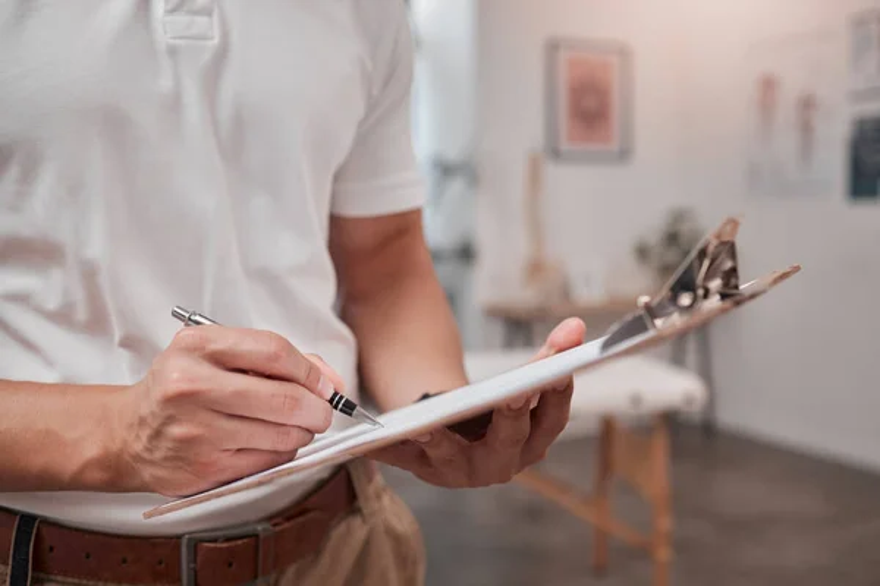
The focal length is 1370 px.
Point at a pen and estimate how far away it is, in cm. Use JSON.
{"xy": [333, 399], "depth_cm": 65.8}
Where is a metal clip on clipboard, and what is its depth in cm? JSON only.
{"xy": [687, 286], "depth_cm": 55.7}
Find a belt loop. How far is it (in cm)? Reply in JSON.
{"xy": [365, 484], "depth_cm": 84.2}
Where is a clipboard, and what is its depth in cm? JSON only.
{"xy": [478, 399], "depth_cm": 58.6}
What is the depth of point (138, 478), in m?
0.64
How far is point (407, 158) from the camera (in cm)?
89.2
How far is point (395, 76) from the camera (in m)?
0.86
